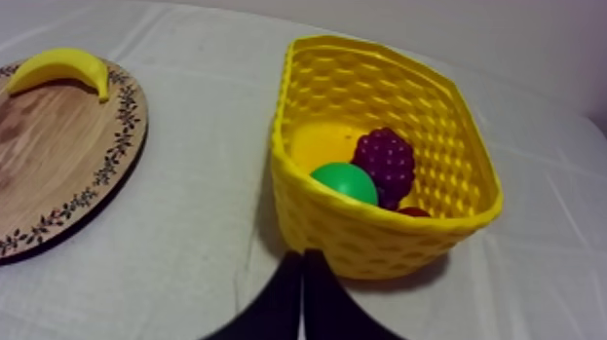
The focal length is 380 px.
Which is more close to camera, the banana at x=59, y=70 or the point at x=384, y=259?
point at x=384, y=259
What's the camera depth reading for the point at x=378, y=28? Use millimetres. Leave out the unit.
595
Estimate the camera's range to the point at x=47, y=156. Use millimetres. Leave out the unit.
309
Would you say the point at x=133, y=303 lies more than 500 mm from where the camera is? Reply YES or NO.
NO
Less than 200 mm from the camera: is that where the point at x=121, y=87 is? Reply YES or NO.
NO
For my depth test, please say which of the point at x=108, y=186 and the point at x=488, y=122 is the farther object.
point at x=488, y=122
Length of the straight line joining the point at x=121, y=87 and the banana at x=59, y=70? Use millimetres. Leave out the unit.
86
